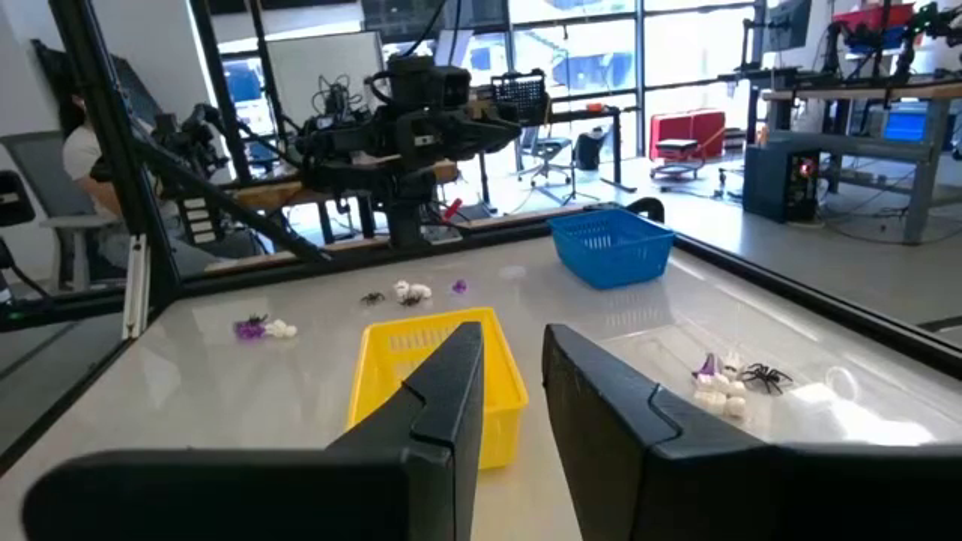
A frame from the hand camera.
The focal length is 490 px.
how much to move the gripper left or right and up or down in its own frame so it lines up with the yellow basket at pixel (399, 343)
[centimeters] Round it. left by 8 centimeters, then down by 15 centimeters
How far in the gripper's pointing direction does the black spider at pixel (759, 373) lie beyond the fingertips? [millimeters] around 232 millimeters
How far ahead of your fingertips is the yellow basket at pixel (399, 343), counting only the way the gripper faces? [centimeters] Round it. around 28 centimeters
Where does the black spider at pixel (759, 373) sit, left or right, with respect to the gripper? right
